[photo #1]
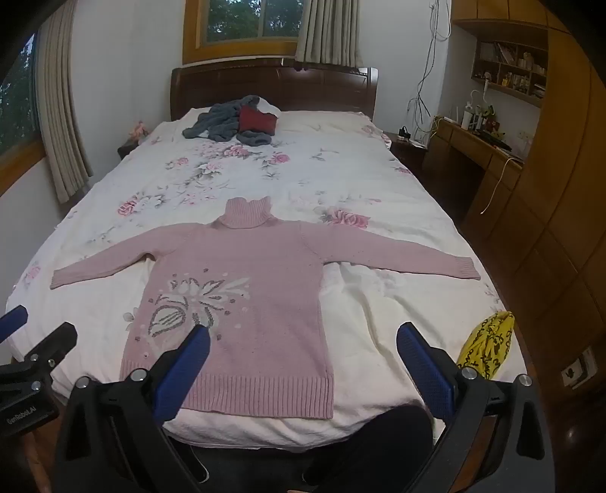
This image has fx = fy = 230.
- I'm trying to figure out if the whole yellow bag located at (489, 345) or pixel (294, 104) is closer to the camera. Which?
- the whole yellow bag located at (489, 345)
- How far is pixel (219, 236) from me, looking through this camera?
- approx. 2.1 ft
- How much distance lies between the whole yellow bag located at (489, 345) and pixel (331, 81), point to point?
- approx. 6.6 ft
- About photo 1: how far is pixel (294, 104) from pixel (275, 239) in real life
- approx. 5.1 ft
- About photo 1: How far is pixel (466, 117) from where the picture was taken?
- approx. 4.6 ft
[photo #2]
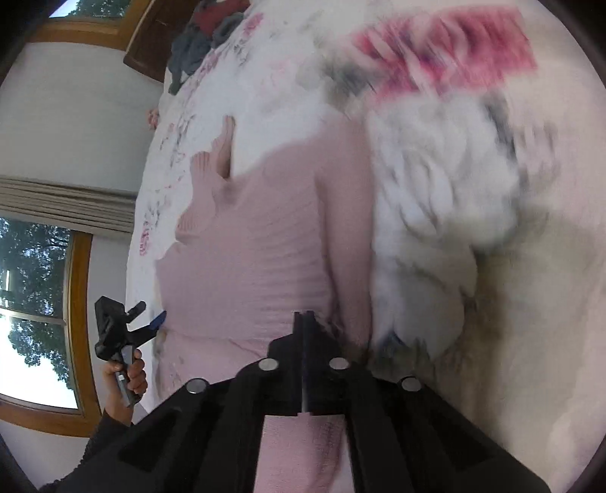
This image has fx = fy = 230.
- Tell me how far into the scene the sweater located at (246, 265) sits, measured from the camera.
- approx. 0.6 ft
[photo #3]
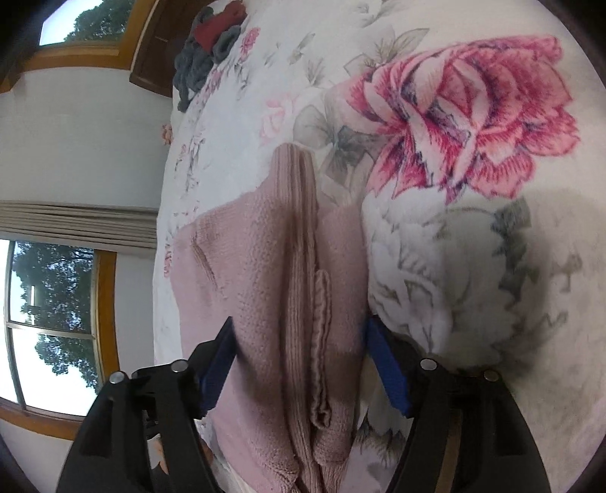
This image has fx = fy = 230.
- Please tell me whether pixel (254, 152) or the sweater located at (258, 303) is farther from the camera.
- pixel (254, 152)
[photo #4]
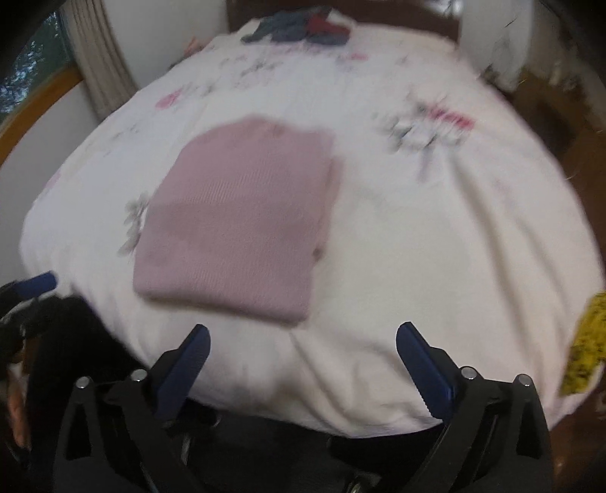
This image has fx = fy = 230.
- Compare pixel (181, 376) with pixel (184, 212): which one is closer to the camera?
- pixel (181, 376)
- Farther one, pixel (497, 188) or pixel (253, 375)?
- pixel (497, 188)
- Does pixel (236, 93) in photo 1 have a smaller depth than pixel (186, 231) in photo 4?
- nope
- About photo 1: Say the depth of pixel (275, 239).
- approx. 2.1 ft
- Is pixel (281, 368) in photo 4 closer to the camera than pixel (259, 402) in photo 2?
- nope
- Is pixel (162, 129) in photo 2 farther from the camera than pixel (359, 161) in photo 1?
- nope
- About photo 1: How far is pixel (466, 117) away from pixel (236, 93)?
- approx. 6.6 ft
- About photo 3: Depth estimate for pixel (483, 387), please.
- approx. 0.2 ft
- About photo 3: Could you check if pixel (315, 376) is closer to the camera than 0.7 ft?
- yep
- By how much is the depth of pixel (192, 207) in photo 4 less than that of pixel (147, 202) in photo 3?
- 3.8 ft
